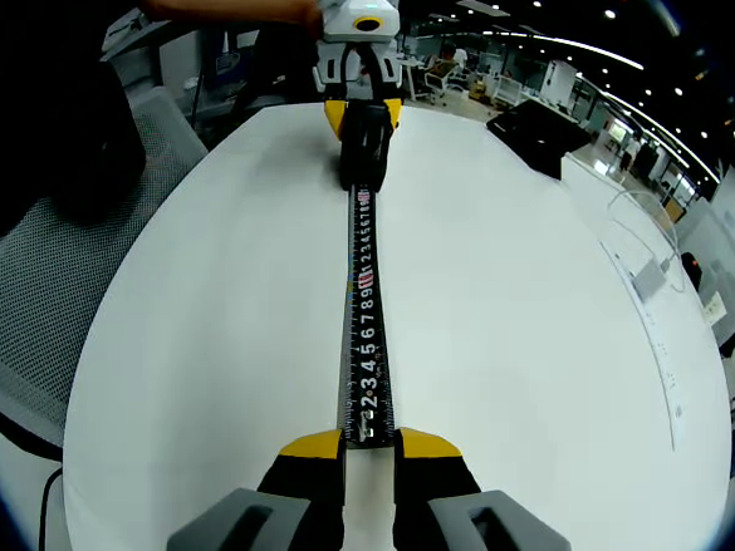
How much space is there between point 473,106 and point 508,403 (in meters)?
4.795

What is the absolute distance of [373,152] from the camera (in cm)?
23.3

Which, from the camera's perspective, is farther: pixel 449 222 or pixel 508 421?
pixel 449 222

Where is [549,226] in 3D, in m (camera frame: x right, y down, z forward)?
(0.219, -0.064, 0.264)

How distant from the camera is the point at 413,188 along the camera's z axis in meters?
0.271

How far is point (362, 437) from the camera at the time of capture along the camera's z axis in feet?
0.361

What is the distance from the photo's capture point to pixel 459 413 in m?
0.132

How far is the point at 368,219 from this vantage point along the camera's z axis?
0.728 ft

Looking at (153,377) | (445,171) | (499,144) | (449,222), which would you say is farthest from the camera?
(499,144)

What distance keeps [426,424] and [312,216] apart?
0.187m

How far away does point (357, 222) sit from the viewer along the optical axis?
21.9cm

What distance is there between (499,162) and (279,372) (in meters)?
0.418

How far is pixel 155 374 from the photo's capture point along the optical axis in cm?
12.5

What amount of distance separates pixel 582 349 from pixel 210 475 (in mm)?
279

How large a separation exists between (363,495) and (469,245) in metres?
0.204

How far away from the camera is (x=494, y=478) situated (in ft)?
0.346

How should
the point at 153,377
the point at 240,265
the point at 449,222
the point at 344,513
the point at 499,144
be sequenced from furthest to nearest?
the point at 499,144 → the point at 449,222 → the point at 240,265 → the point at 153,377 → the point at 344,513

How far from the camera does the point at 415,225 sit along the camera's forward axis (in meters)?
0.231

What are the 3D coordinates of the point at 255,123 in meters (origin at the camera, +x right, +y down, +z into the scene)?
(-0.215, -0.299, 0.424)

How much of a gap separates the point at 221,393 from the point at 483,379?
0.520 feet

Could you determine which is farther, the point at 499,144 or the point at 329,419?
the point at 499,144

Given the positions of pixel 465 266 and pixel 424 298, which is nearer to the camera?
pixel 424 298

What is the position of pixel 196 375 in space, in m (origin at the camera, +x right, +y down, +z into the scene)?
(-0.106, 0.059, 0.131)
